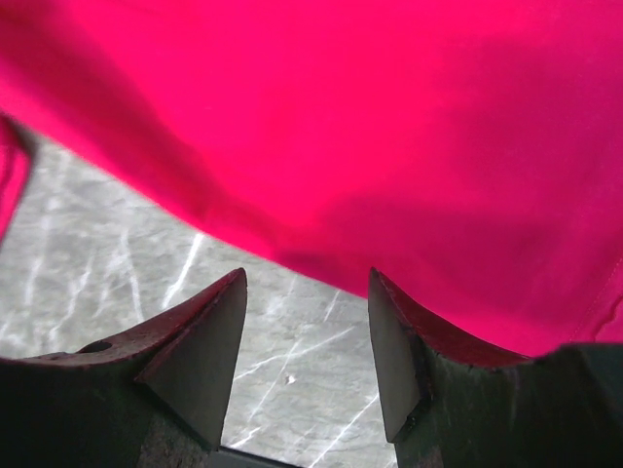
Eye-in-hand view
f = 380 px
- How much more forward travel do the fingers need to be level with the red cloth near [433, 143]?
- About 1.7 in
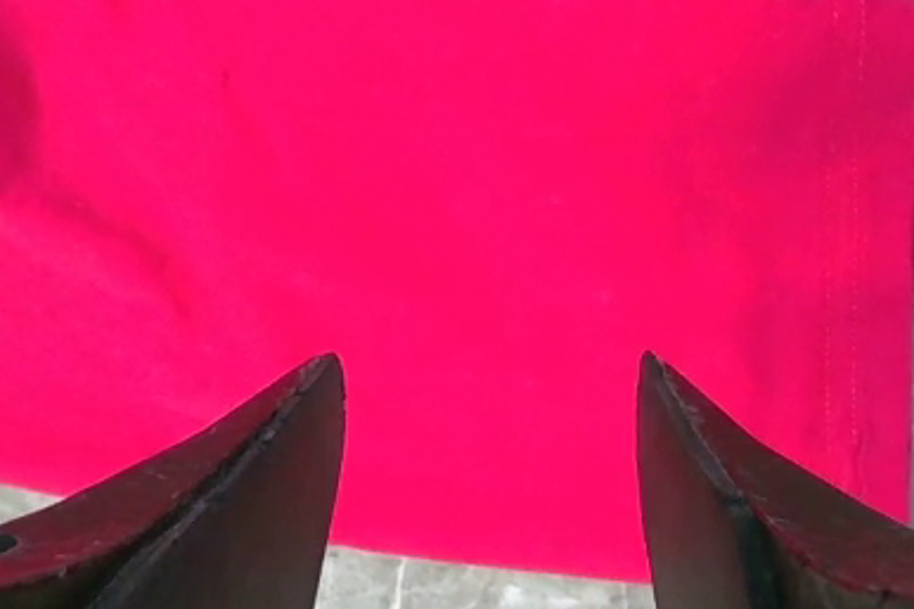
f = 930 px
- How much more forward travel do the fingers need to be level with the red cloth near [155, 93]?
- About 5.0 in
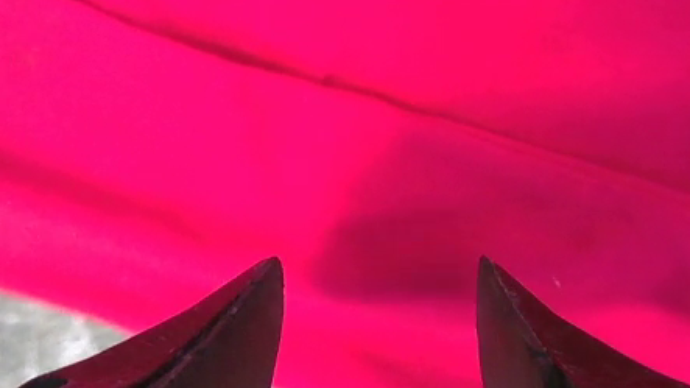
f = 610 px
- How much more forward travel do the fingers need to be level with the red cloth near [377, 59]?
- About 1.6 in
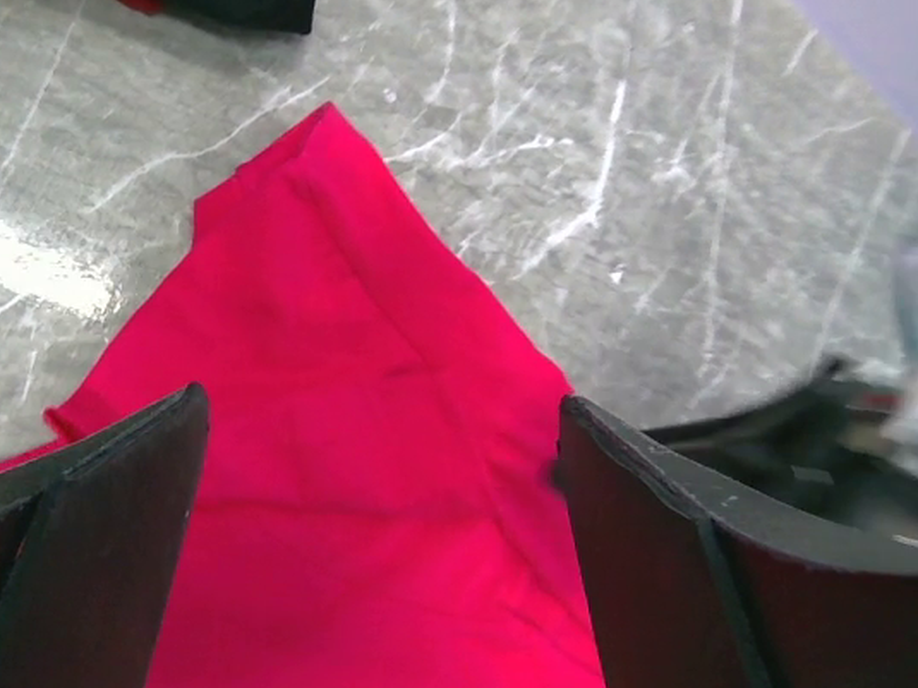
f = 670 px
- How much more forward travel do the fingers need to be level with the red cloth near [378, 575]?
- About 1.2 in
